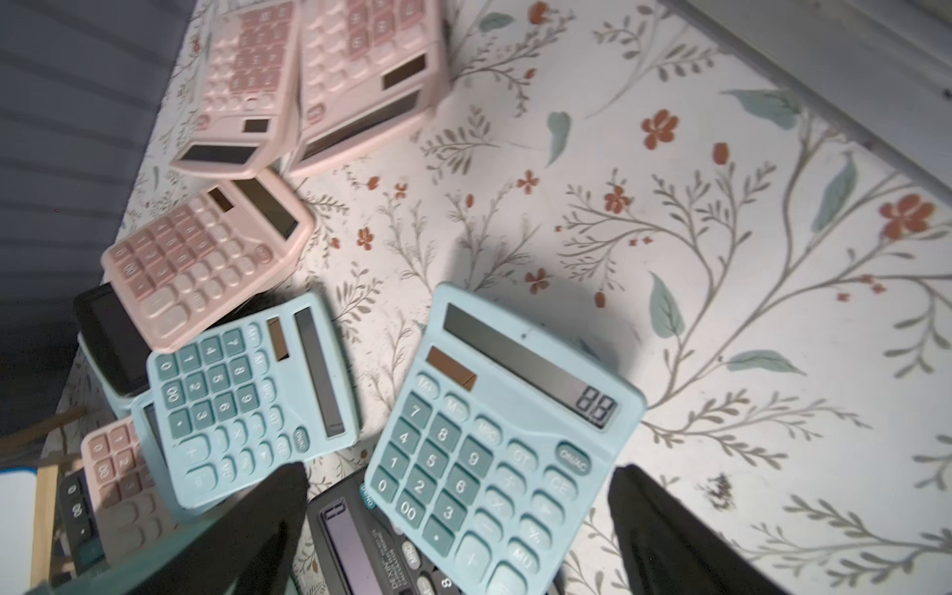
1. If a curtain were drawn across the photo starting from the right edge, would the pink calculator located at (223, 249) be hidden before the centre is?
no
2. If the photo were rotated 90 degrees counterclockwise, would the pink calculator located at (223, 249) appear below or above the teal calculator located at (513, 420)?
below
